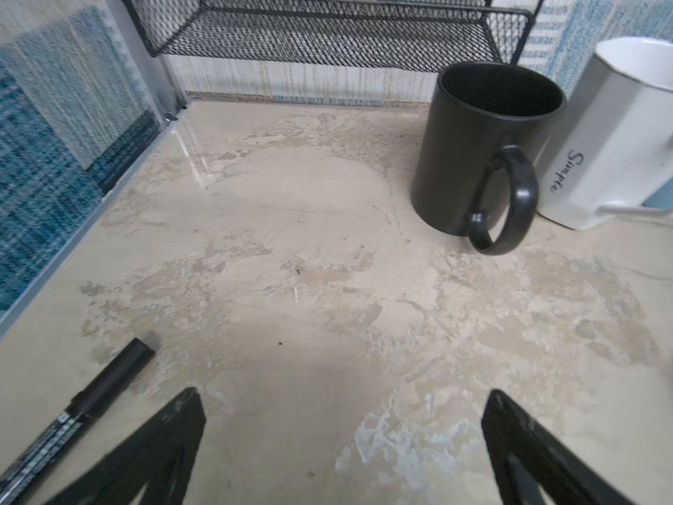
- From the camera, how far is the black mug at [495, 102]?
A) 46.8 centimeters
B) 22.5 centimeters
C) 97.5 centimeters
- B
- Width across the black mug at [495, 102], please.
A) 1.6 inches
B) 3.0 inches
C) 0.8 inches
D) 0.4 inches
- B
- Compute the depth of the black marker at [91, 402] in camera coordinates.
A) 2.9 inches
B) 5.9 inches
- B
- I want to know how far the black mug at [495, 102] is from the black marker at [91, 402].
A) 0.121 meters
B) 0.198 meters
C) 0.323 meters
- C
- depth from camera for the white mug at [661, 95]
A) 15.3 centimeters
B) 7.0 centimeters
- A
